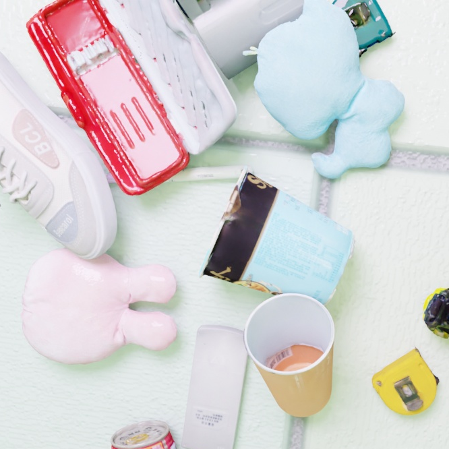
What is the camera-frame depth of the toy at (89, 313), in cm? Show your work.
Opposite edges: (21, 325), (176, 325)
Actual size across the view ≈ 15.5 cm
Size in pixels = 176 - 21 = 155 px
Focal length ≈ 620 px
Depth = focal length · actual size / size in pixels = 620 · 15.5 / 155 = 62.0 cm
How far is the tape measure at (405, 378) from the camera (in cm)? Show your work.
Opposite edges: (383, 402), (431, 370)
Actual size across the view ≈ 5.8 cm
Size in pixels = √((431 - 383)² + (402 - 370)²) = 58 px
Depth = focal length · actual size / size in pixels = 620 · 5.8 / 58 = 62.0 cm
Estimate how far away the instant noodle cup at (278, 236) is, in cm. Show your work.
Opposite edges: (221, 220), (344, 269)
Actual size across the view ≈ 12.3 cm
Size in pixels = √((344 - 221)² + (269 - 220)²) = 132 px
Depth = focal length · actual size / size in pixels = 620 · 12.3 / 132 = 57.8 cm
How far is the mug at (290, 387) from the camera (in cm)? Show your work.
Opposite edges: (292, 293), (292, 416)
Actual size across the view ≈ 11.4 cm
Size in pixels = 416 - 293 = 123 px
Depth = focal length · actual size / size in pixels = 620 · 11.4 / 123 = 57.5 cm
